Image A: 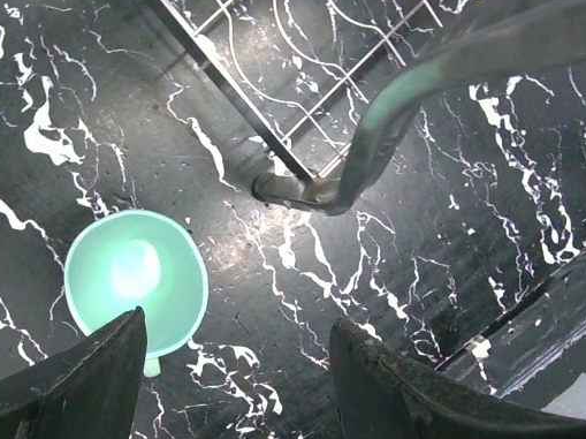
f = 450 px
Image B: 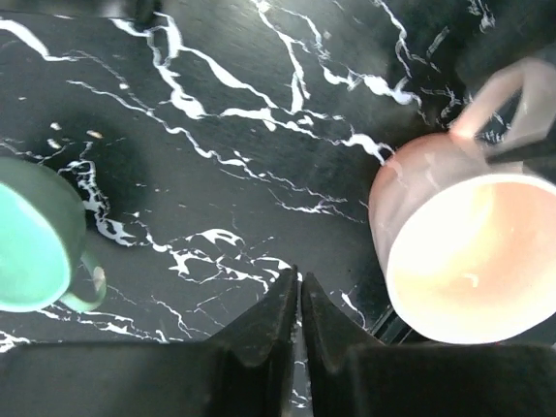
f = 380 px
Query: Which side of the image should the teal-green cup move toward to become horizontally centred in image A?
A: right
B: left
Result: A
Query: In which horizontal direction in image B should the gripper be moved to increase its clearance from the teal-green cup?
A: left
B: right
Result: B
